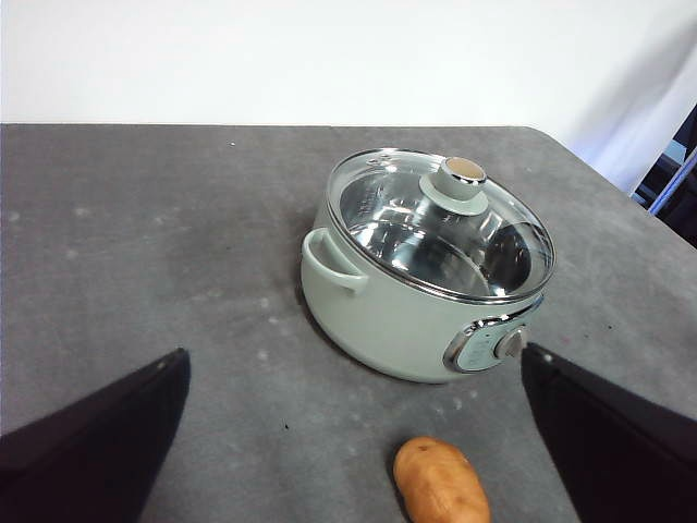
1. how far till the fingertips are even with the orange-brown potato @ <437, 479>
Approximately 18.0 centimeters.
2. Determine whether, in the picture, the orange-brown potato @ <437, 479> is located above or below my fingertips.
In the picture, the orange-brown potato @ <437, 479> is below the fingertips.
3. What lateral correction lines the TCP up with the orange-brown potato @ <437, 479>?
For the orange-brown potato @ <437, 479>: 6.1 centimeters right.
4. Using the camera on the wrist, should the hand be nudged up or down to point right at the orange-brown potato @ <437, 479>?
I'd say down.
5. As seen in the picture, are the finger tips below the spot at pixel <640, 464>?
No.
